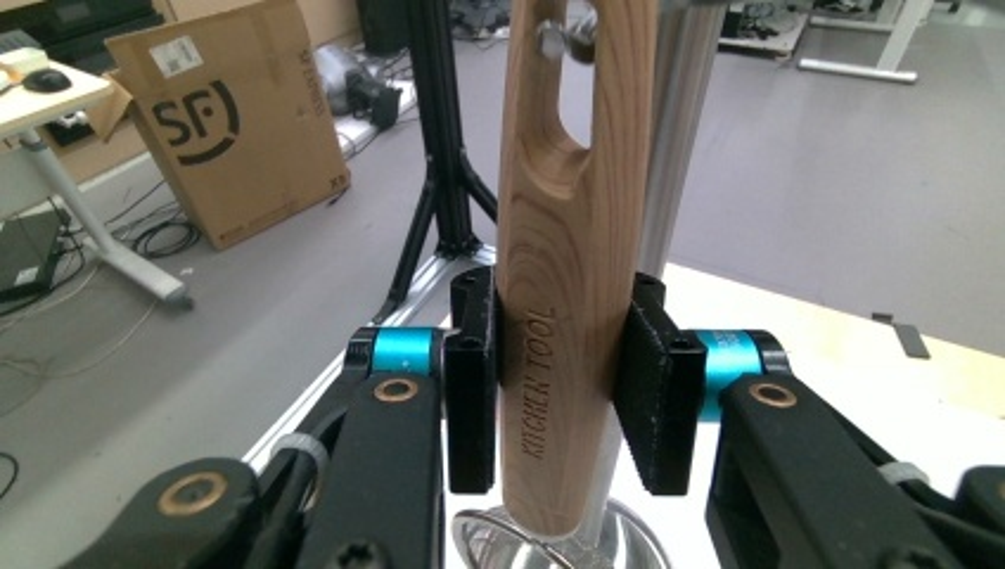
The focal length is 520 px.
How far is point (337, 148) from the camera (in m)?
1.788
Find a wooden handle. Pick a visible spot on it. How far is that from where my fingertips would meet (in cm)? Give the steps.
Where the fingertips would meet: pixel (549, 313), depth ≈ 11.2 cm
Wooden handle: pixel (570, 273), depth ≈ 8.7 cm
Ahead = object depth - fingertip depth = 8.7 - 11.2 = -2.5 cm
Right of the fingertips ≈ 0.1 cm
Down from the fingertips ≈ -0.8 cm
Distance = sqrt(ahead^2 + right^2 + down^2) = sqrt((-2.5)^2 + 0.1^2 + (-0.8)^2) = 2.6 cm
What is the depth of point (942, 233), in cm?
156.8
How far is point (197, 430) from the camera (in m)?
1.174
